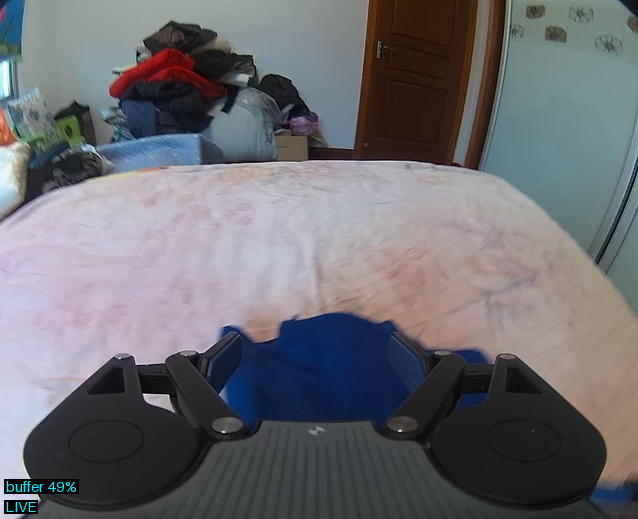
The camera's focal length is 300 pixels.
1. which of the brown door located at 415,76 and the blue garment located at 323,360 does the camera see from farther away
The brown door.
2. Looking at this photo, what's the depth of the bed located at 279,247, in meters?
Close to 0.367 metres.
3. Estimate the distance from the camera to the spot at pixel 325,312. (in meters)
Close to 0.290 metres.
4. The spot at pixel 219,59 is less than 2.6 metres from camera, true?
Yes.
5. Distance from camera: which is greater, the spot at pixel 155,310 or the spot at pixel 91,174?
The spot at pixel 91,174, I'd say.
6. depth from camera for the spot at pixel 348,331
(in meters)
Approximately 0.255 metres.
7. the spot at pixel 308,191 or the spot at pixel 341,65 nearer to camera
Pretty sure it's the spot at pixel 308,191.
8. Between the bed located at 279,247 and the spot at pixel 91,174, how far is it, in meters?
Roughly 0.580 metres.
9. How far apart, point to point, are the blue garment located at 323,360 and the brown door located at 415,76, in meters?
About 2.347 metres apart.
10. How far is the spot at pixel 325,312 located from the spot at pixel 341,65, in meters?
Straight line: 2.157 metres.
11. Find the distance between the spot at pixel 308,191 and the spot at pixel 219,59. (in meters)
About 1.543 metres, straight-line.
